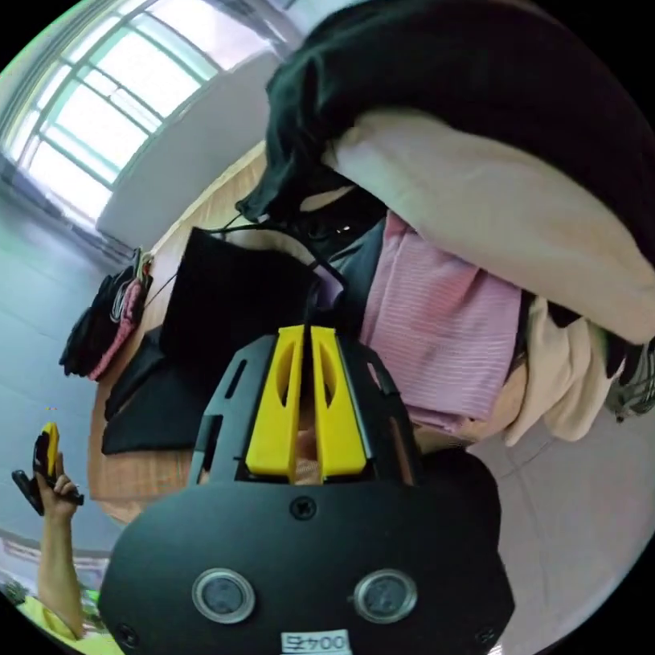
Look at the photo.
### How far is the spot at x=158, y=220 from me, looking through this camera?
Roughly 65.3 inches

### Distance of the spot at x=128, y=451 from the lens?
Roughly 16.1 inches

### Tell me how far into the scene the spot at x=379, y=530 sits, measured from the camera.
Roughly 1.5 inches

